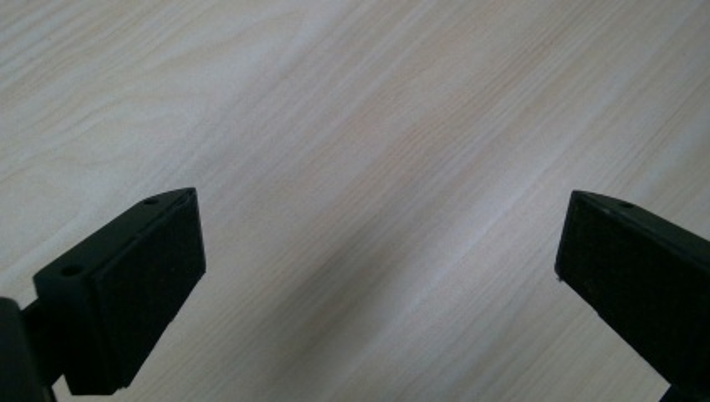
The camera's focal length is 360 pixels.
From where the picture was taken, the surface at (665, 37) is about 19.0cm away.
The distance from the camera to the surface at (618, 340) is 16.3cm.
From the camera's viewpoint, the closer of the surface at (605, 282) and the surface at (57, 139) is the surface at (605, 282).
